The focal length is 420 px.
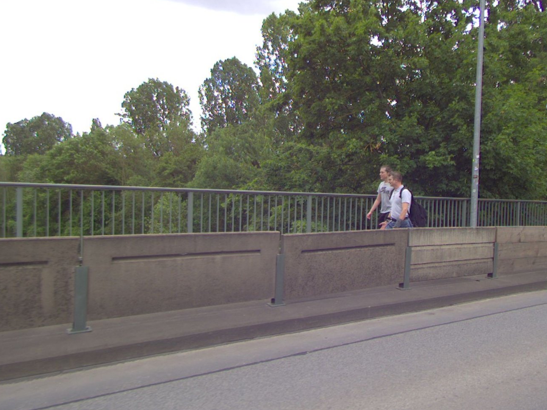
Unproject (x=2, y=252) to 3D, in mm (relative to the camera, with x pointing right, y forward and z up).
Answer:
(-2228, 3436, -377)

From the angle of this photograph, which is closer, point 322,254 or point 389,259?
point 322,254

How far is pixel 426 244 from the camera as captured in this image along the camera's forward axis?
245 inches

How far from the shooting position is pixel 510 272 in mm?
7279

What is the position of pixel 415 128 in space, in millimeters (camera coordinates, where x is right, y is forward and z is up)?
(3831, 11180, 1985)

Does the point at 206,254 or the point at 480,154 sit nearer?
the point at 206,254

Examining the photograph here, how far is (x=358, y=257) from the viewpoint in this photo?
5548 millimetres

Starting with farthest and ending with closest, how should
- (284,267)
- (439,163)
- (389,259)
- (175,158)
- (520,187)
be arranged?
(175,158) > (520,187) > (439,163) > (389,259) > (284,267)

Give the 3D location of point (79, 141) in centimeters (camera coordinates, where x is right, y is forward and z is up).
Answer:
(-3178, 6817, 997)

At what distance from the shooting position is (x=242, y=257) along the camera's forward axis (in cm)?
459

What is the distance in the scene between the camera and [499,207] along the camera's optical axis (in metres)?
13.0

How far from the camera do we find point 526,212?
40.9ft

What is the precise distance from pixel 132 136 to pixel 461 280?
192 feet

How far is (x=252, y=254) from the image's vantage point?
15.3ft

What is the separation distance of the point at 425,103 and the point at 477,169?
2.35 m

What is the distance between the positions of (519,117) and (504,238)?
23.9 ft

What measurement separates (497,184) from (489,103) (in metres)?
2.25

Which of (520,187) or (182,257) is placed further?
(520,187)

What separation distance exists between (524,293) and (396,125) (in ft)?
21.6

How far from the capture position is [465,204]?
11497 millimetres

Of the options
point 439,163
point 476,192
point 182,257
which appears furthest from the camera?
point 476,192

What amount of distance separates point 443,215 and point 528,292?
5.66 m

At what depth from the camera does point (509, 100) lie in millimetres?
10611
